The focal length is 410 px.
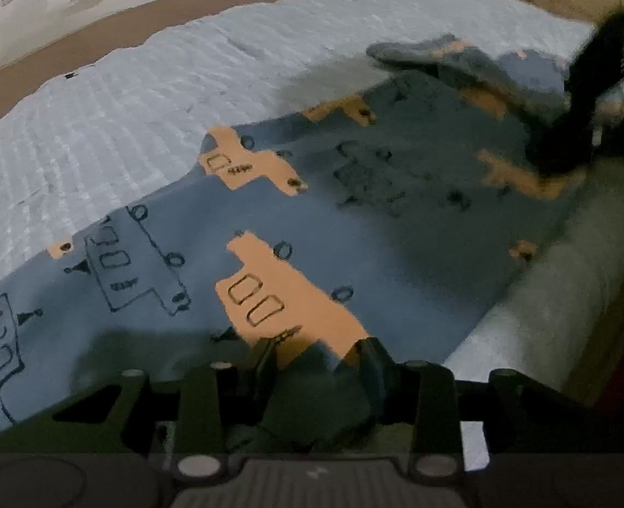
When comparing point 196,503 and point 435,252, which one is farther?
point 435,252

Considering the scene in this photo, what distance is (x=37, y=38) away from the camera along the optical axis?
919mm

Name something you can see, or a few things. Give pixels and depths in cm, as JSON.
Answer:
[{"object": "pale quilted bed cover", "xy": [96, 101], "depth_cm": 40.6}, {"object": "grey-blue printed cotton pants", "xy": [293, 221], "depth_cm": 21.7}]

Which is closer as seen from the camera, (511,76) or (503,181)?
(503,181)

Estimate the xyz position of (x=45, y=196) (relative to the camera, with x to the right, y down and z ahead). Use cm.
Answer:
(-22.9, -4.7, 29.1)

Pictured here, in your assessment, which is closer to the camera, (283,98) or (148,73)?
(283,98)

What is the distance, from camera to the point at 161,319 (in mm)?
172

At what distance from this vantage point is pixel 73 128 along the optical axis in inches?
14.45

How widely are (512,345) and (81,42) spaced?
1156mm

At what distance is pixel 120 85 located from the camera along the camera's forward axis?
42.7 cm

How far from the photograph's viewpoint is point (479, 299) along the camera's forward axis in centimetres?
17.3

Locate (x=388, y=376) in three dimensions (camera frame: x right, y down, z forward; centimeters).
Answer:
(2.0, 3.3, 10.5)

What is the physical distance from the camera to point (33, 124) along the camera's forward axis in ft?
1.287

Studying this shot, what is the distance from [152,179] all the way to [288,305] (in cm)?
17.4

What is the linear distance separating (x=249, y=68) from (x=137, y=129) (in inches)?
5.80

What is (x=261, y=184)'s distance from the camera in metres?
0.239

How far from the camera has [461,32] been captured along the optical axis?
472 mm

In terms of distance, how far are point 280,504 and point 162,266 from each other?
0.163 m
